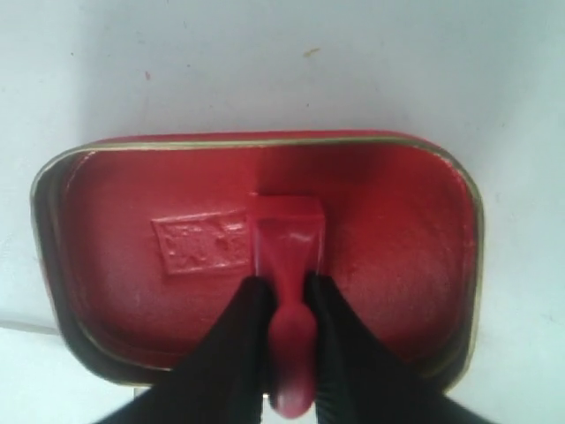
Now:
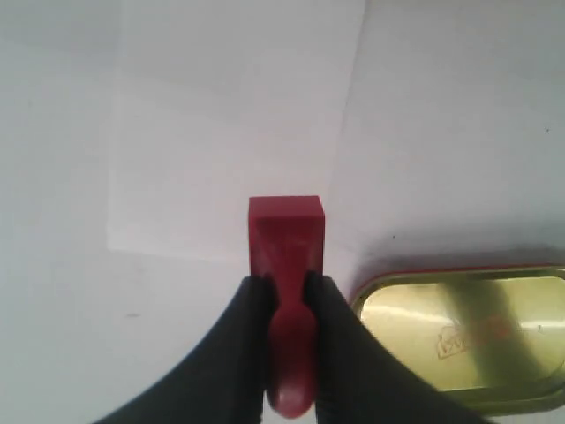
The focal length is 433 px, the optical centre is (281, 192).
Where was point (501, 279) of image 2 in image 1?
out of view
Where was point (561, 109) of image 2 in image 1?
out of view
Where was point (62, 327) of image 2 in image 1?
out of view
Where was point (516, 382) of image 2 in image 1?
out of view
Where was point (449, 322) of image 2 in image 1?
out of view
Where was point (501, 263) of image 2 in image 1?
out of view
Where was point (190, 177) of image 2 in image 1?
out of view
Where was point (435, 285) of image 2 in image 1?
out of view
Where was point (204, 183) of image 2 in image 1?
out of view
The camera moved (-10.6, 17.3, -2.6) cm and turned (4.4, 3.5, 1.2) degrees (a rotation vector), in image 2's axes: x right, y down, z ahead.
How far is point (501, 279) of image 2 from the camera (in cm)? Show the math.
Match in image 1: out of view, so can't triangulate
Depth by eye: about 23.0 cm
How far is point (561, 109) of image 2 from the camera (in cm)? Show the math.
Match in image 1: out of view, so can't triangulate
Depth by eye: about 21.1 cm
